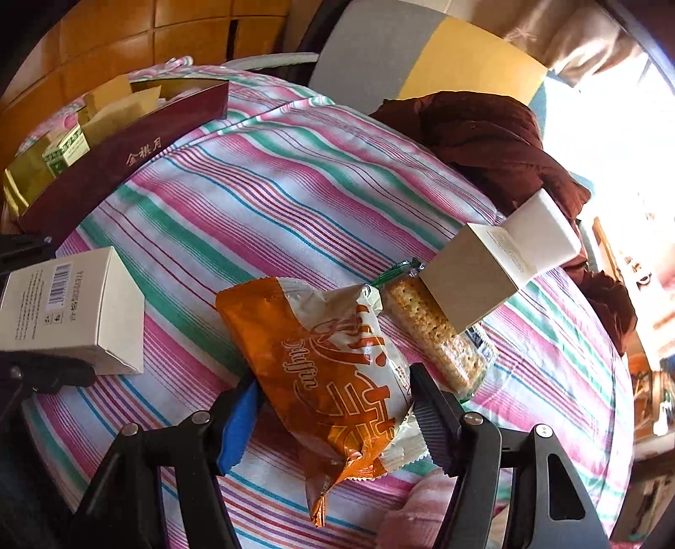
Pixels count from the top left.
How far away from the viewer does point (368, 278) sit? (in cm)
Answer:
Estimated at 18.3 centimeters.
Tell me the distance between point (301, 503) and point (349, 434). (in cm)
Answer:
6.7 centimeters or so.
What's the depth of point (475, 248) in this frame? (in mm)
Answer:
131 millimeters from the camera.
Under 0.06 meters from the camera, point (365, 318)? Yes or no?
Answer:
No.
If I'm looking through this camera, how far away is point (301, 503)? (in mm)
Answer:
I'd estimate 104 millimeters.
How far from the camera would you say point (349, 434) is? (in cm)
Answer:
That's 8.4 centimeters.
